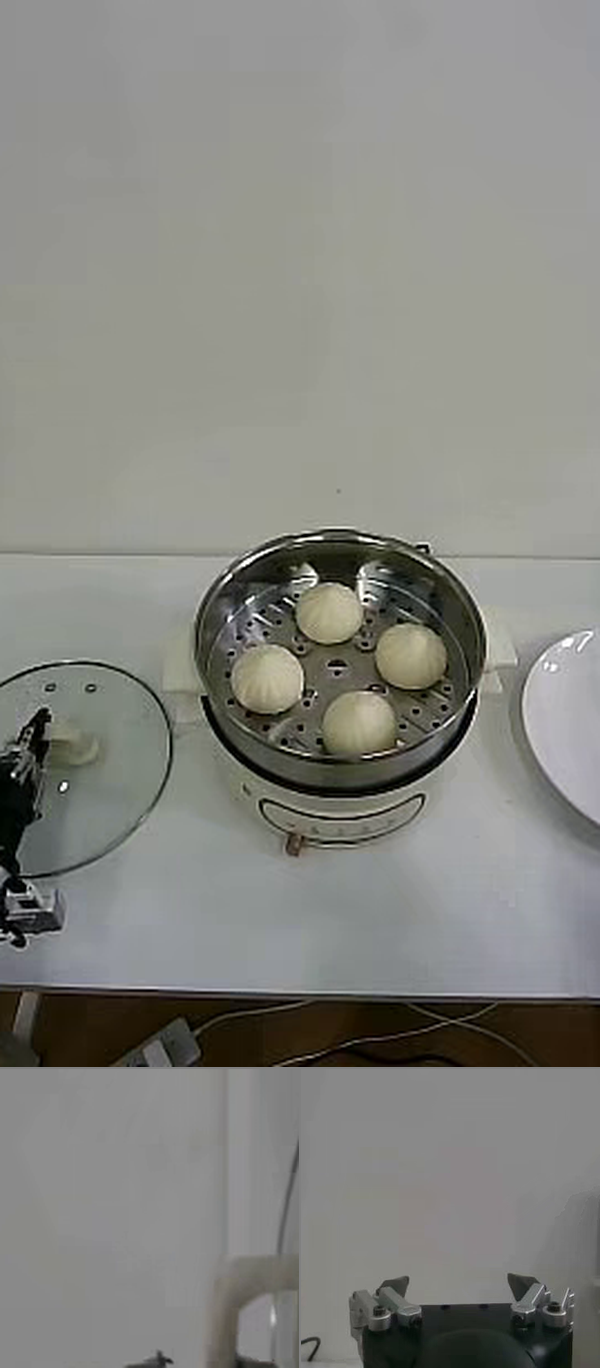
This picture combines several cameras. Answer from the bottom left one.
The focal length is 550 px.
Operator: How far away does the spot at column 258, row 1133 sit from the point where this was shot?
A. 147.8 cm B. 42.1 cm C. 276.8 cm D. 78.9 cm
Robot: B
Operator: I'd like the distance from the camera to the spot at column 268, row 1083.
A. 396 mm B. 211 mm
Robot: A
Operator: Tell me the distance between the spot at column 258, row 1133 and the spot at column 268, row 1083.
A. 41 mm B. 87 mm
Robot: A
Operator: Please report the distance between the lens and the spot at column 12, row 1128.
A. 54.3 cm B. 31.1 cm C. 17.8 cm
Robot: A
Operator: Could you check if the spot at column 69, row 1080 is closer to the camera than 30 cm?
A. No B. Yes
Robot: A
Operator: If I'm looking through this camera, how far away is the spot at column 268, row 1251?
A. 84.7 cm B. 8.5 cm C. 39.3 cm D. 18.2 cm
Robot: C
